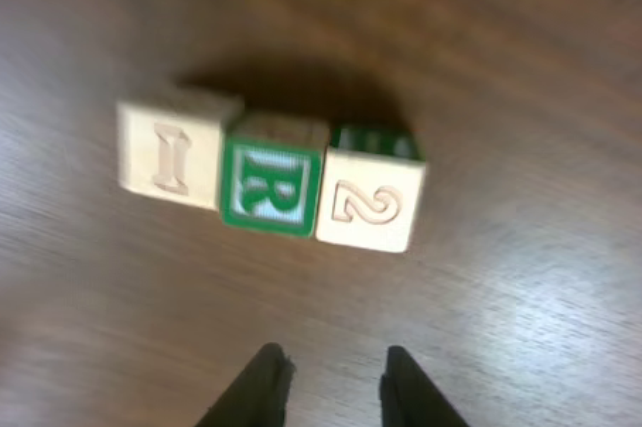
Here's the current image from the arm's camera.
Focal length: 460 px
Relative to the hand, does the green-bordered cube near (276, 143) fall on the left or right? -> left
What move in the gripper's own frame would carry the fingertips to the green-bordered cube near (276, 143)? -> left 1.6 centimetres / up 3.0 centimetres / forward 5.8 centimetres
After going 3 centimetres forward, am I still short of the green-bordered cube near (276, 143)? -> yes
